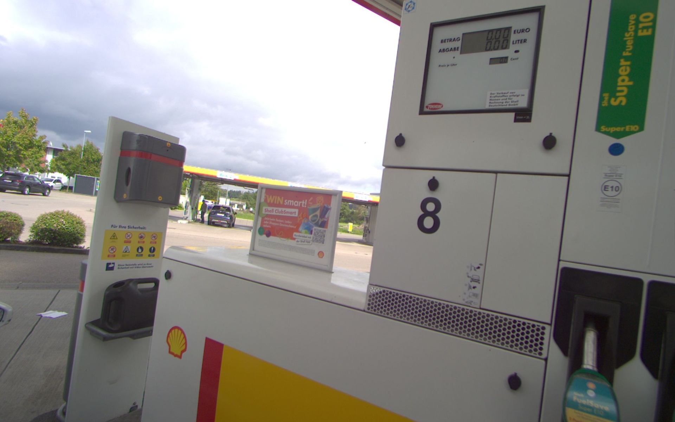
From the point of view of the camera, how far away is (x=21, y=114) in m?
33.1

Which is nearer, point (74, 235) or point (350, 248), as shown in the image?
point (74, 235)

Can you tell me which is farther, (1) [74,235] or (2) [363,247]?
(2) [363,247]

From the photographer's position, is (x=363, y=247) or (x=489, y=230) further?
(x=489, y=230)

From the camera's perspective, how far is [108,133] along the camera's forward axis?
1903mm

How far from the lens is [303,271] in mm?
9942

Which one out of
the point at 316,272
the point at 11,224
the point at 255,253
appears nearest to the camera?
the point at 11,224

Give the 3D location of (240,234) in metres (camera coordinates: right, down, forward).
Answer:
(-6.08, 0.83, 21.41)

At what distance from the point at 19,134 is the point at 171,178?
4215 cm

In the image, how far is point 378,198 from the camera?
2610 centimetres

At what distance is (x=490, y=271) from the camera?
19875mm

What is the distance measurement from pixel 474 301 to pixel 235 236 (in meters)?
14.5

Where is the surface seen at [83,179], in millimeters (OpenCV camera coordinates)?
(-32590, -5015, 44192)

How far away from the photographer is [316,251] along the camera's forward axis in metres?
17.7

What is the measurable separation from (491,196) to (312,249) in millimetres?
18380

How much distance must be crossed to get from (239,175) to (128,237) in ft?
36.4

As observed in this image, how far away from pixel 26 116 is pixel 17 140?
2580 mm

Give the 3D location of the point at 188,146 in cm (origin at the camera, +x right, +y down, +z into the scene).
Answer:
(-90, -43, 207)

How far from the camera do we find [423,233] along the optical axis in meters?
26.4

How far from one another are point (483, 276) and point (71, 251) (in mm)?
16759

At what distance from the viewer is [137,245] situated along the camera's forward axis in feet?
38.3

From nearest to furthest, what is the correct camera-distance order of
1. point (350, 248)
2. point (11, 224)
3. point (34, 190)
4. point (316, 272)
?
point (11, 224) < point (316, 272) < point (350, 248) < point (34, 190)

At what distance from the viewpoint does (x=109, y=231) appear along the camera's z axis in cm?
1431
